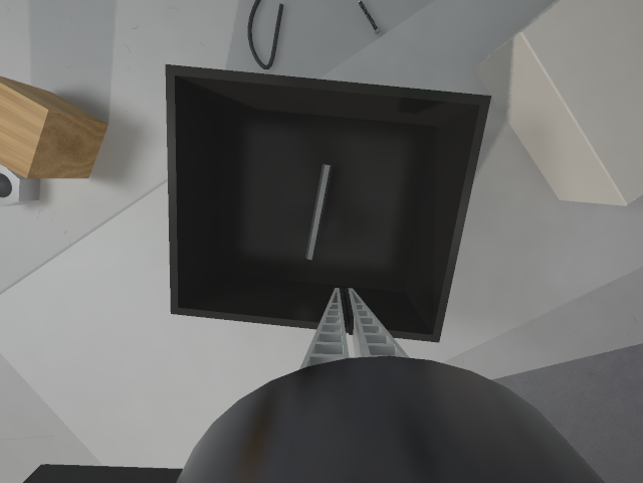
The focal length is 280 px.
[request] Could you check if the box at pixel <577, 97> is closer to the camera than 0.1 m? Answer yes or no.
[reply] No
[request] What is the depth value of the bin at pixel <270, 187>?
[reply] 23.4 cm
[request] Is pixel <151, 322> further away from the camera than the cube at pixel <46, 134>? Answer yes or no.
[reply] Yes
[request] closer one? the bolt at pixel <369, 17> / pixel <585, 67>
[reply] Pixel <585, 67>
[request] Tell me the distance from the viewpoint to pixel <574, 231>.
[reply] 23.7 cm
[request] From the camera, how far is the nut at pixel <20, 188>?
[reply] 23.1 cm
